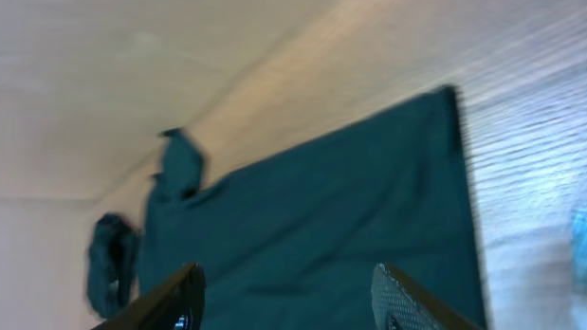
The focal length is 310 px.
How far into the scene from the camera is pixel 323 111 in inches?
12.62

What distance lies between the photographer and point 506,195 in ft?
0.663

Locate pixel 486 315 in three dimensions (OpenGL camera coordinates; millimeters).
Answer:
(127, -99, -203)

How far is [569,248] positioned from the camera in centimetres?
17.9

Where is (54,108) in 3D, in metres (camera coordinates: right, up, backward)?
(-0.347, 0.082, -0.435)

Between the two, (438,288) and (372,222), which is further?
(372,222)

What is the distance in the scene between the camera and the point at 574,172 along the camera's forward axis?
0.593 ft

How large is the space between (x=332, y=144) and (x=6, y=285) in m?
1.046

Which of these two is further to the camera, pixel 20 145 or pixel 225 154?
pixel 20 145

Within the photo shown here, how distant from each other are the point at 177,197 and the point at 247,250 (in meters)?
0.214

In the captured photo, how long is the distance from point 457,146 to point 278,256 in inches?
8.41

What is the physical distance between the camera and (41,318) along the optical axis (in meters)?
0.858

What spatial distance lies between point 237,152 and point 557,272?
34.5 centimetres

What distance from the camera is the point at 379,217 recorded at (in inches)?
10.23

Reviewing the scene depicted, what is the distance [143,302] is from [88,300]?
0.854 metres

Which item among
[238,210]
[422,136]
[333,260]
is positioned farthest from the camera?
[238,210]

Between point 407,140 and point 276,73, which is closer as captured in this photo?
point 407,140

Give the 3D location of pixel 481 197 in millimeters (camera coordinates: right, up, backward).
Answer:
(129, -22, -212)

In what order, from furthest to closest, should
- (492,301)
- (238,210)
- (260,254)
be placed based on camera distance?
(238,210), (260,254), (492,301)

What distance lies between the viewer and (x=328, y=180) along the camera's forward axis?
30.1 cm

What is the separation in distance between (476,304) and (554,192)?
8.7 cm

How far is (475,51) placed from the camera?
0.225 meters

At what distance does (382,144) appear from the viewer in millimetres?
268
